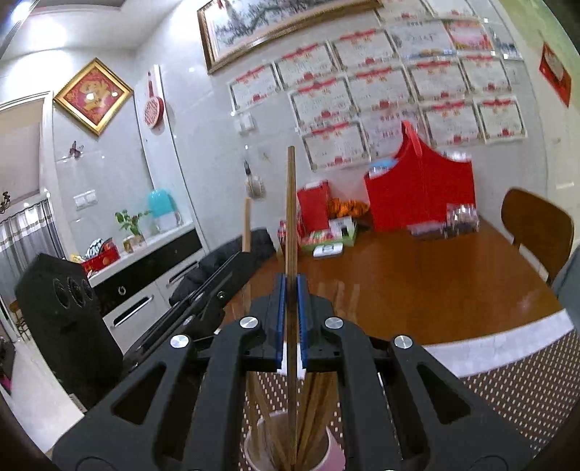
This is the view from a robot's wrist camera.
straight-line distance the point at (420, 64) to the point at (393, 181) (metres) = 0.553
the point at (136, 232) depth (from camera) (metres) = 1.095
camera depth of the point at (258, 149) (metres) = 1.049
